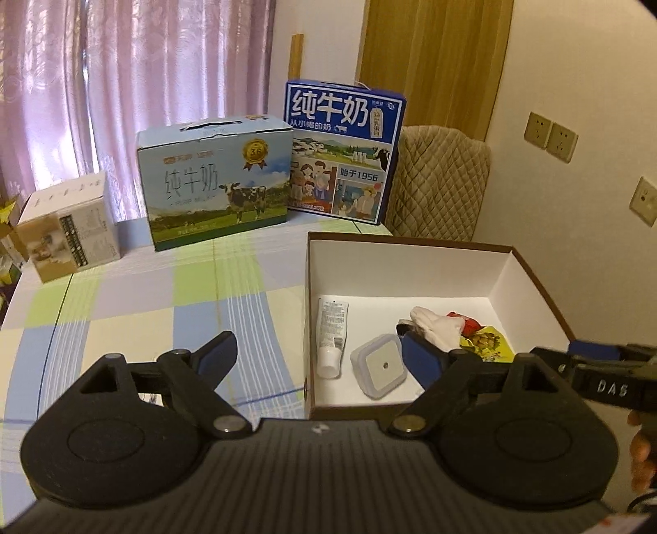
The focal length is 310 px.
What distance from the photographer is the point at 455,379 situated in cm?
7.7

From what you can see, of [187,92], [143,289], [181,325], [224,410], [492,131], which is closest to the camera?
[224,410]

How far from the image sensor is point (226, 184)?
0.51m

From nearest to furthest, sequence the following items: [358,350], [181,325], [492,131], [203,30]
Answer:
[358,350] < [181,325] < [492,131] < [203,30]

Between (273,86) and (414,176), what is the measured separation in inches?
32.04

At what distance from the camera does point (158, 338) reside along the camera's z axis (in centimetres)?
37.9

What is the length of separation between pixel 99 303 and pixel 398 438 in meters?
0.51

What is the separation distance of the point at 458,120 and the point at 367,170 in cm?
41.8

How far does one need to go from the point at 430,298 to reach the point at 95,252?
23.67 inches

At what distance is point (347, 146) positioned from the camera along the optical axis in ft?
1.86

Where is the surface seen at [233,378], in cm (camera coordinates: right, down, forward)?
(-10.8, 14.5, 35.3)

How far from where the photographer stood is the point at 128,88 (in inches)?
39.24

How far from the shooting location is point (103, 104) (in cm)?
97.4

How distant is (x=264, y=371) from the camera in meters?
0.37

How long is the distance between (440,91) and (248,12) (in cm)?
92.6

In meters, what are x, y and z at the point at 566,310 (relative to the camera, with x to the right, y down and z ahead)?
(0.709, 0.141, 0.669)

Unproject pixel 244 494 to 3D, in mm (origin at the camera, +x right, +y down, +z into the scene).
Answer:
(-13, 40, 40)

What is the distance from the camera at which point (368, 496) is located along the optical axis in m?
0.04

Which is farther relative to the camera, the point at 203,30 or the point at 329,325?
the point at 203,30

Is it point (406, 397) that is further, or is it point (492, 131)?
point (492, 131)

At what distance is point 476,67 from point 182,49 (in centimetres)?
116.3

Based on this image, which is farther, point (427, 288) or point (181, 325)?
point (427, 288)

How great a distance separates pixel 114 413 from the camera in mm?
53
